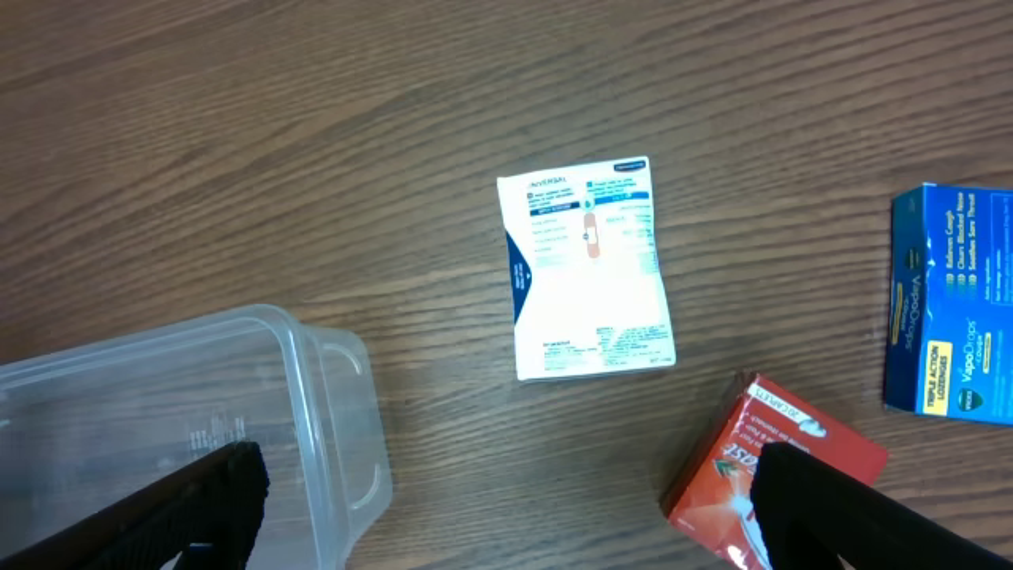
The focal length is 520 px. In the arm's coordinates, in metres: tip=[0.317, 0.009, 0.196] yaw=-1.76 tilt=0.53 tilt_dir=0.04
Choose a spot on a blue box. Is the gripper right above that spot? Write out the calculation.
Blue box: at (952, 298)
Spot straight below the gripper: (547, 381)
Gap right in the picture ≈ 0.194 m
Gap up in the picture ≈ 0.042 m
Picture right, in the arm's axes = (cos(yaw), sin(yaw)) = (cos(-1.76), sin(-1.76)) = (-0.188, -0.982)
Picture up, in the arm's axes = (-sin(yaw), cos(yaw)) = (0.982, -0.188)
Move = gap right × picture right + gap up × picture up = 0.194 × (-0.188, -0.982) + 0.042 × (0.982, -0.188) = (0.005, -0.198) m
Target = tip + move = (0.317, 0.009) + (0.005, -0.198) = (0.322, -0.189) m
Length of the move = √(0.005² + (-0.198)²) = 0.198 m
Lined up (within 0.02 m)? 0.198 ≥ 0.02, so no
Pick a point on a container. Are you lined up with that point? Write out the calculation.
Container: at (121, 406)
Spot straight below the gripper: (547, 381)
Gap right in the picture ≈ -0.287 m
Gap up in the picture ≈ -0.026 m
Picture right, in the arm's axes = (cos(yaw), sin(yaw)) = (cos(-1.76), sin(-1.76)) = (-0.188, -0.982)
Picture up, in the arm's axes = (-sin(yaw), cos(yaw)) = (0.982, -0.188)
Move = gap right × picture right + gap up × picture up = -0.287 × (-0.188, -0.982) + (-0.026) × (0.982, -0.188) = (0.028, 0.287) m
Target = tip + move = (0.317, 0.009) + (0.028, 0.287) = (0.345, 0.296) m
Length of the move = √(0.028² + 0.287²) = 0.288 m
Lined up (within 0.02 m)? 0.288 ≥ 0.02, so no
